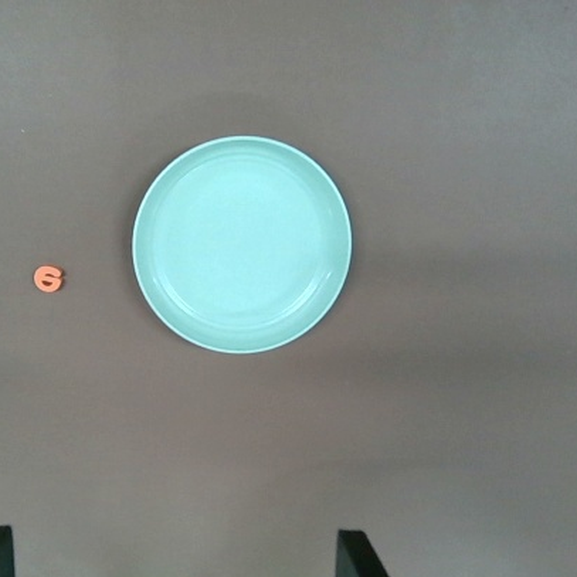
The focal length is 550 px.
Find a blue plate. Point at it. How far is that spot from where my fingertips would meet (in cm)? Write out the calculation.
Where the fingertips would meet: pixel (180, 542), depth ≈ 16.4 cm
Blue plate: pixel (243, 230), depth ≈ 51.4 cm
Ahead = object depth - fingertip depth = 51.4 - 16.4 = 35.0 cm
Right of the fingertips ≈ 3.6 cm
Down from the fingertips ≈ -16.5 cm
Total distance = sqrt(ahead^2 + right^2 + down^2) = sqrt(35.0^2 + 3.6^2 + (-16.5)^2) = 38.9 cm
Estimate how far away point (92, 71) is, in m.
0.468
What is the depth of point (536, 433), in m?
0.600
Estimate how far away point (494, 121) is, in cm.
48.7
